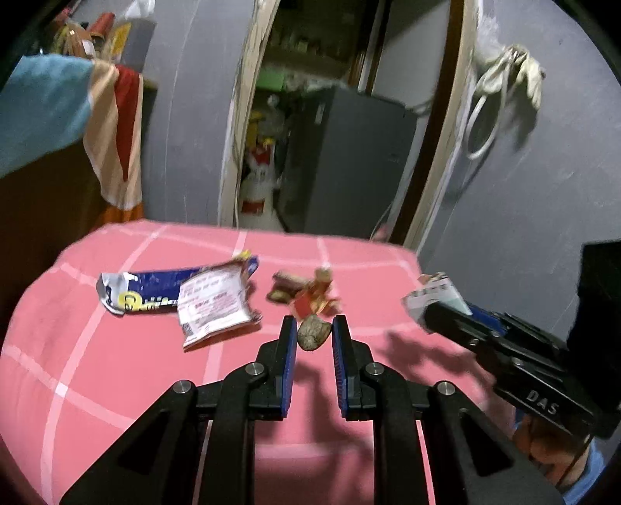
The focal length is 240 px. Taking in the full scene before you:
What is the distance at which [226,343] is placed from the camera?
0.16 m

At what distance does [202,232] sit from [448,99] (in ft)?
3.06

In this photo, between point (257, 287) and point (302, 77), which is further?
point (302, 77)

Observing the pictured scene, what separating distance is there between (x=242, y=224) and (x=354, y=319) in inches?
51.41

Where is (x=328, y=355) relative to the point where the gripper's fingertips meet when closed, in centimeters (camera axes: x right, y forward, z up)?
(1.3, 4.5, -3.8)

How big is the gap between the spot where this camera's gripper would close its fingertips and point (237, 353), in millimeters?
69

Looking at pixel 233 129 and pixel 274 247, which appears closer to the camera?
pixel 274 247

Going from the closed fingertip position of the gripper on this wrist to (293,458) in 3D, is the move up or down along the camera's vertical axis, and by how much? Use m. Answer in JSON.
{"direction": "down", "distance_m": 0.075}

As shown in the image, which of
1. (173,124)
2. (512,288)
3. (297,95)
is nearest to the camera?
(173,124)

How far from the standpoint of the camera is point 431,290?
13.8 centimetres

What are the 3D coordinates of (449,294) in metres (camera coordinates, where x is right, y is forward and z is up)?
(0.088, 0.133, -0.021)

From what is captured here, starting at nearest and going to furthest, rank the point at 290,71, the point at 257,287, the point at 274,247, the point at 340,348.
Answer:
the point at 340,348 < the point at 257,287 < the point at 274,247 < the point at 290,71

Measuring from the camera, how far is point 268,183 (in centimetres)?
150.0

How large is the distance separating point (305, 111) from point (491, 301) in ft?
4.05

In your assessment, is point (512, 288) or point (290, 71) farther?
point (290, 71)

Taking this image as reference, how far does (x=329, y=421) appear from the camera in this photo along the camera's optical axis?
0.411 ft

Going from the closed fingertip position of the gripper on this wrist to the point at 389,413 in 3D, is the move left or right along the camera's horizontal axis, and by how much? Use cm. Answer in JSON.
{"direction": "right", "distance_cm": 2.3}

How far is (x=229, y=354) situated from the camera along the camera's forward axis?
6.16 inches

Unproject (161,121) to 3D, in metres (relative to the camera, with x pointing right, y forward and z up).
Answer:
(-0.377, 0.430, 0.351)

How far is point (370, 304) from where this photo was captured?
23.7 centimetres

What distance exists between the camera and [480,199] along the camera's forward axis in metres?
0.70

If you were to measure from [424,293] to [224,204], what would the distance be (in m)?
0.61

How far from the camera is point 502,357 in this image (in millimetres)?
85

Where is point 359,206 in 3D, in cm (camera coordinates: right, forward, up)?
(24.0, 117.0, 28.1)

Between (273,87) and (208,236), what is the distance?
1565 millimetres

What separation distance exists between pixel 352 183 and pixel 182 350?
42.32 inches

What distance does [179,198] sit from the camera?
0.56 meters
